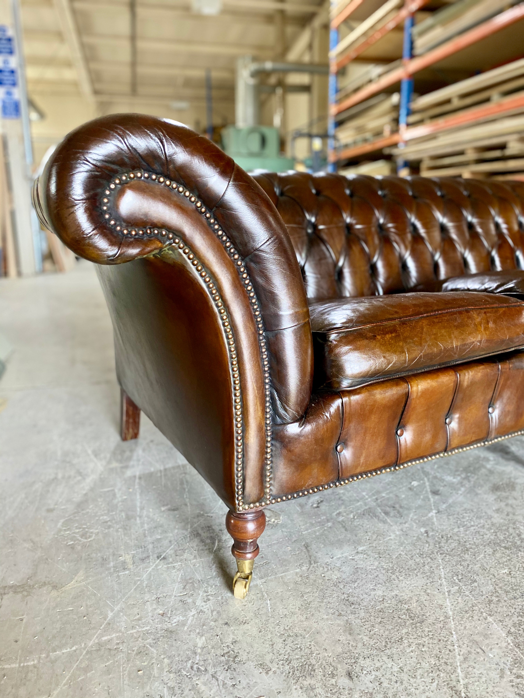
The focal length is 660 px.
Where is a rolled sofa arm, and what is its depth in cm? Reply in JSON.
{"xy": [175, 242], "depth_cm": 98.1}
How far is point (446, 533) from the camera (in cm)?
129.0
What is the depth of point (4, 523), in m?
1.35
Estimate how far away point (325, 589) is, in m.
1.14
